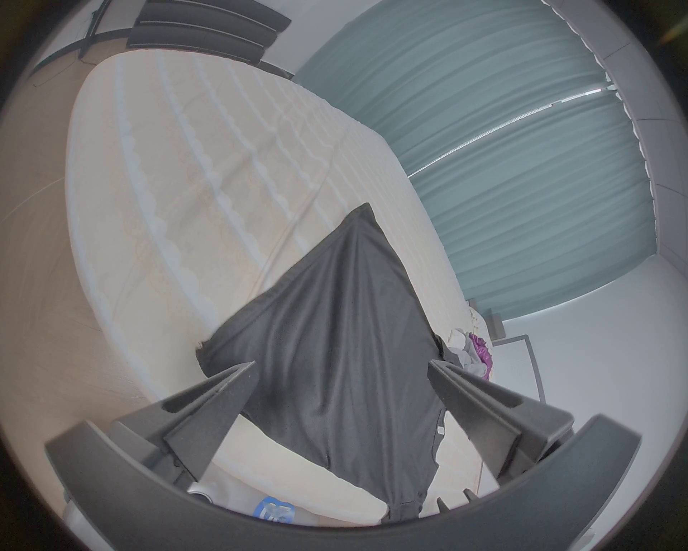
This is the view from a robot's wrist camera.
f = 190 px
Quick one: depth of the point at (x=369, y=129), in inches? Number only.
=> 35.0
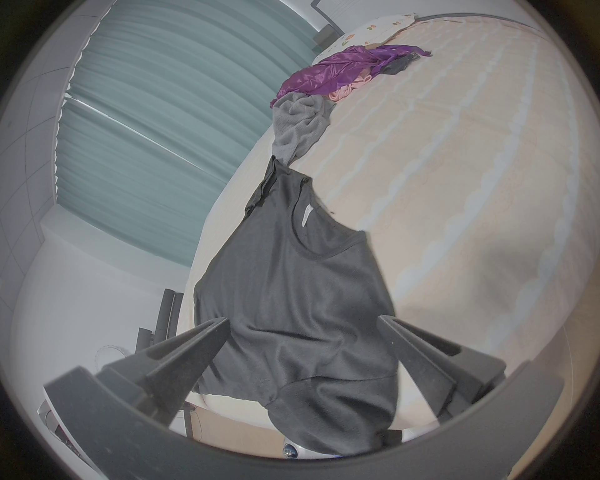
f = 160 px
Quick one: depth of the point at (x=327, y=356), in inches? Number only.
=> 5.1
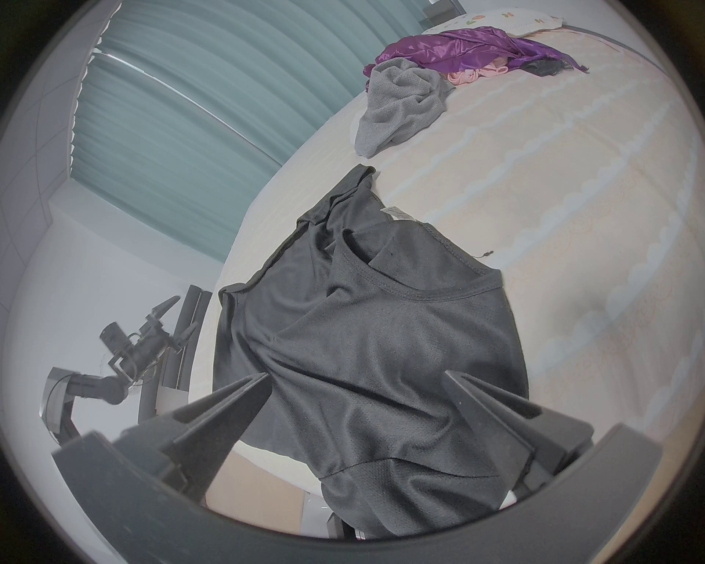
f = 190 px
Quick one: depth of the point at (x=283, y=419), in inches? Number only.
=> 7.8
